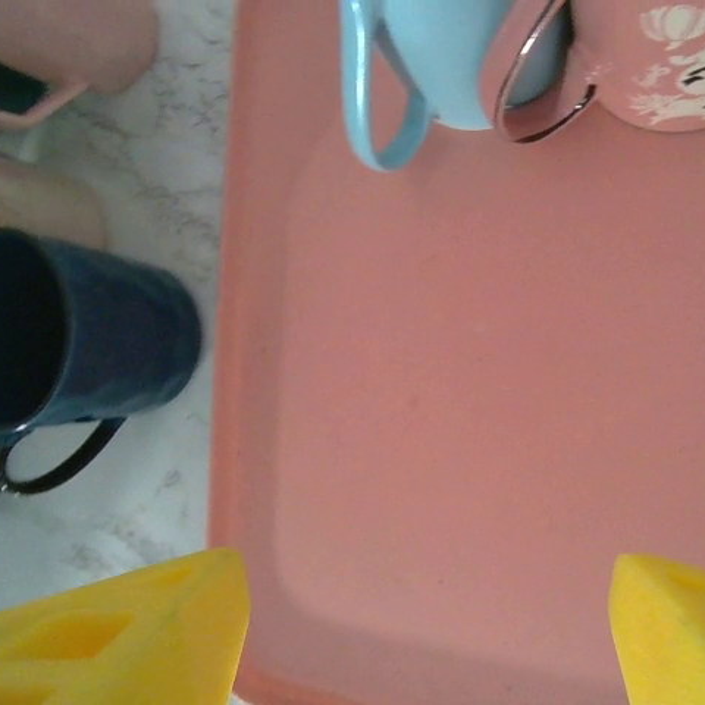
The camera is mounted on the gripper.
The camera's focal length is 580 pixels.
Should the tray at pixel <545, 382> go down or up in the frame in order to reach the pink mug?
(1) down (2) up
Answer:
(2)
Tell me: right or left, which direction moves the gripper toward the pink mug?
(1) left (2) right
Answer:
(2)
From the camera's view, does the pink mug sit to the right or to the left of the tray at pixel <545, 382>?
(1) left (2) right
Answer:
(2)
Moving forward 7 centimetres, would the gripper's fingertips go farther than the tray at pixel <545, 382>?
(1) No (2) Yes
Answer:
(1)
